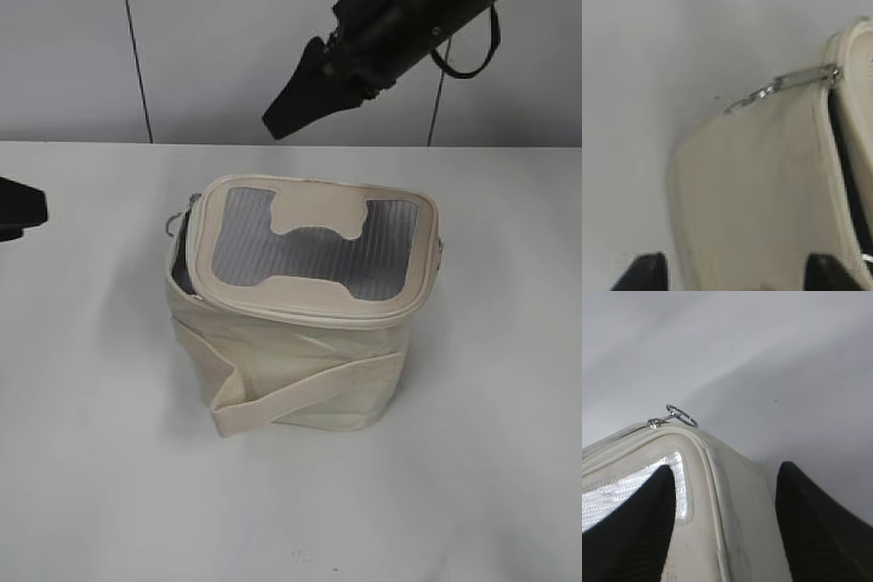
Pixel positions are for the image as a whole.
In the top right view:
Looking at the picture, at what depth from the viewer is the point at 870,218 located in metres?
0.234

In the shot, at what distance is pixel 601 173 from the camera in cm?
32.4

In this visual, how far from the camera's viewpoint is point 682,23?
41.1cm

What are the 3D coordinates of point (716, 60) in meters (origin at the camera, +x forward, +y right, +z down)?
(0.414, -0.008, -0.061)

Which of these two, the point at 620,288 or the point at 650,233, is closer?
the point at 620,288

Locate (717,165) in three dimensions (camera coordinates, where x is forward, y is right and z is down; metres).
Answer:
(0.296, -0.005, 0.010)

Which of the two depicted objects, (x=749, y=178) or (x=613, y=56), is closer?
(x=749, y=178)

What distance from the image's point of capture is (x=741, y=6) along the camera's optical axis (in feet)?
1.495

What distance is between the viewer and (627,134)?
345 millimetres

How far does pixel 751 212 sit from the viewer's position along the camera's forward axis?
26.8 cm

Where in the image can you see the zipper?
(835, 73)

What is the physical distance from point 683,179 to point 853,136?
0.118m

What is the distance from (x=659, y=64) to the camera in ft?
1.254

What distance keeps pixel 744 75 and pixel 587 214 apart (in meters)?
0.171

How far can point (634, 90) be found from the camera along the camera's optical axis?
1.184 ft

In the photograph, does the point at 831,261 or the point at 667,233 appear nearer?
the point at 831,261

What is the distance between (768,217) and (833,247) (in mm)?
38
